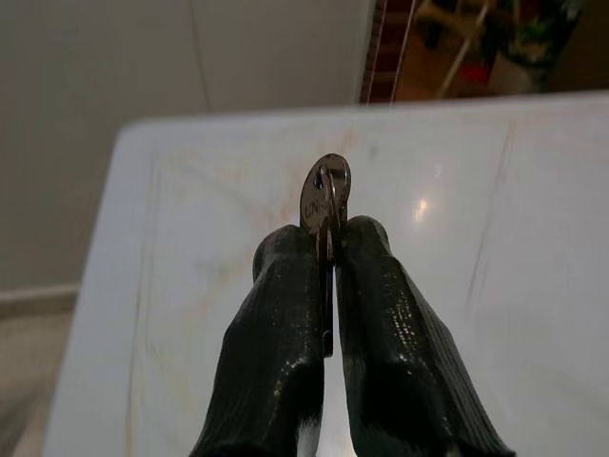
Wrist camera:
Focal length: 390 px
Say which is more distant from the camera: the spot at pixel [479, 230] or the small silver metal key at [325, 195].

The spot at pixel [479, 230]

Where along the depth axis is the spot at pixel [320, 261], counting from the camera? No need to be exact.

About 8 cm

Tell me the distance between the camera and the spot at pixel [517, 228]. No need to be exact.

About 23 cm

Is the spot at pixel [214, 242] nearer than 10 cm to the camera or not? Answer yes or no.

No

